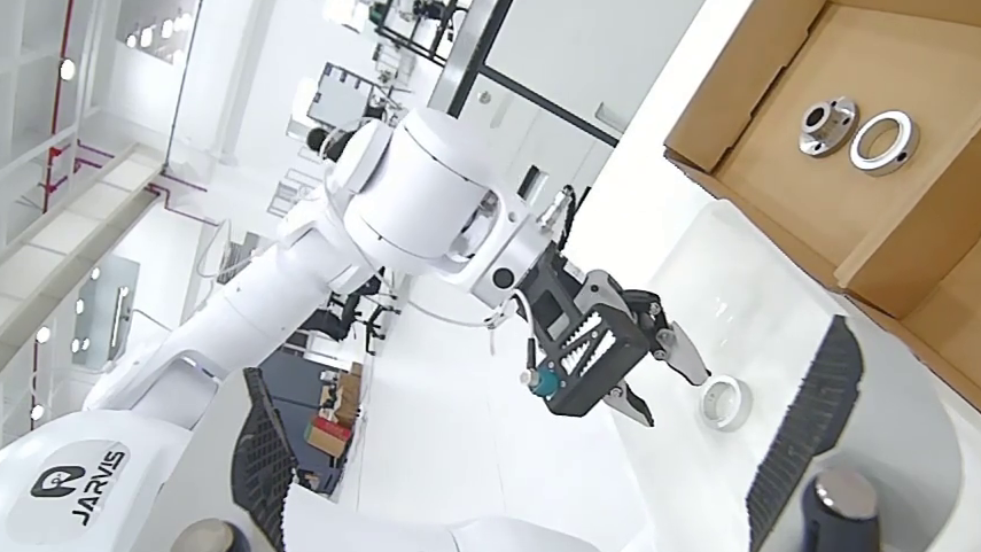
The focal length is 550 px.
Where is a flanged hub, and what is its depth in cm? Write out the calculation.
Location: (826, 125)
Endpoints: (824, 154), (833, 99)
Apparent size = sqrt((833 - 824)**2 + (154 - 99)**2) = 56 px
Physical size ~ 4.9 cm
Distance = focal length * physical size / apparent size = 550 * 4.9 / 56 = 48.1 cm
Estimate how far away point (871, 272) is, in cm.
34.7
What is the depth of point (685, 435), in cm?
54.0
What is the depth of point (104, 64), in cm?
538.2
